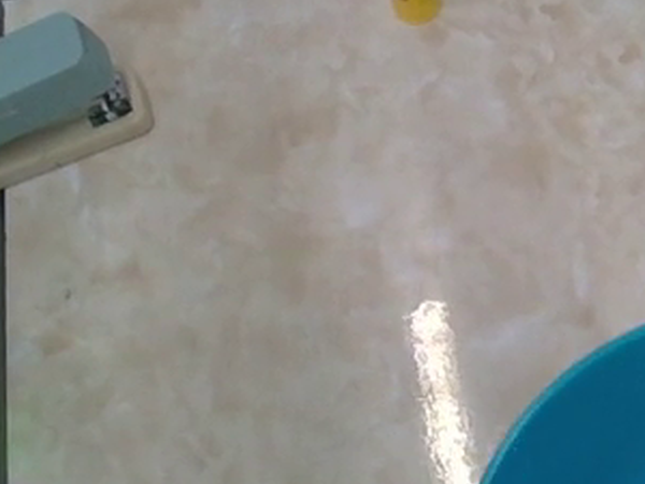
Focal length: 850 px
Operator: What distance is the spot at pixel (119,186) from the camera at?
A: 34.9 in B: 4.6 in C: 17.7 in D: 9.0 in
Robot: C
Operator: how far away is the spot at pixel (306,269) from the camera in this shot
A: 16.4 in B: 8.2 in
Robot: A
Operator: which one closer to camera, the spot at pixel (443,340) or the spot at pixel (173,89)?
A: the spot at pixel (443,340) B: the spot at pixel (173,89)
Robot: A
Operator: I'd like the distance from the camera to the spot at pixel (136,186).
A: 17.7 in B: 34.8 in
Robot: A
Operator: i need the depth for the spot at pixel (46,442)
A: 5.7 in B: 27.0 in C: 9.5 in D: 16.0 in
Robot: D
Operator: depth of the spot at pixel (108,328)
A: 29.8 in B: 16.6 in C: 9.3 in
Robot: B
